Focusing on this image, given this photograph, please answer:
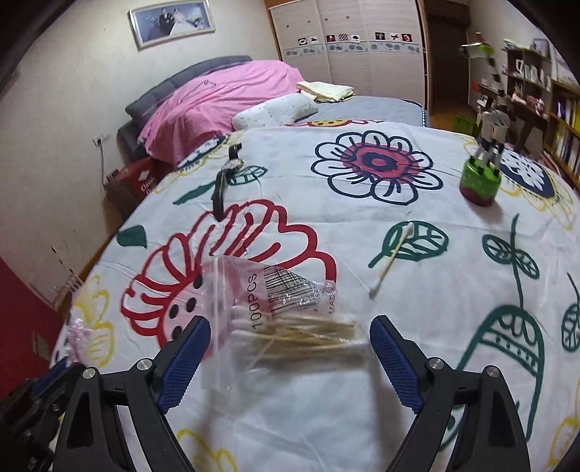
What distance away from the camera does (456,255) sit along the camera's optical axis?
0.134 m

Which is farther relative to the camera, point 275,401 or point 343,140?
point 343,140

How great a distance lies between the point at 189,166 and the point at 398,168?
32.2 centimetres

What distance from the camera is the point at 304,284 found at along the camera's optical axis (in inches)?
4.61

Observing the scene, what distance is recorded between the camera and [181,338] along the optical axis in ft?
0.290

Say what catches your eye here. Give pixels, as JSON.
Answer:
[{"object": "clear zip bag", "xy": [254, 287]}]

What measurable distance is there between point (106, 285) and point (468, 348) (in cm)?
34.5

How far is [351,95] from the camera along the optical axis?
1759mm

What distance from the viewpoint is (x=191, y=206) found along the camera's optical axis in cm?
24.4

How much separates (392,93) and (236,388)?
358.4 cm

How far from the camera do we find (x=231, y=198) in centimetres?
23.1

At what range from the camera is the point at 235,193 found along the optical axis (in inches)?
9.29

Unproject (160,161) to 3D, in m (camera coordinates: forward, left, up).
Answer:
(1.361, 0.982, 0.708)

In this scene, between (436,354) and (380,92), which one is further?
(380,92)

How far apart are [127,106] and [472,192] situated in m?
2.282

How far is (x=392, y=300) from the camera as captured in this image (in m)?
0.128

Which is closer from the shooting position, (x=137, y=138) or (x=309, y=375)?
(x=309, y=375)

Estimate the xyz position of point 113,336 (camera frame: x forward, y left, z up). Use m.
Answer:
(0.152, 0.169, -0.076)
